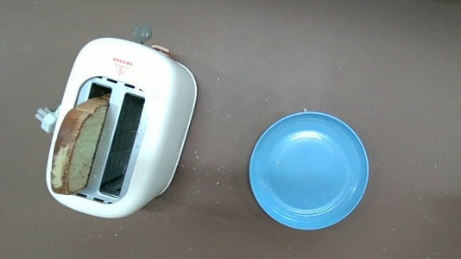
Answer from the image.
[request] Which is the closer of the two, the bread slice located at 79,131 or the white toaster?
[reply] bread slice
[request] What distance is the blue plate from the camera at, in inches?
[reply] 22.4
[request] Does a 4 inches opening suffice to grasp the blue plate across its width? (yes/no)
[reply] no
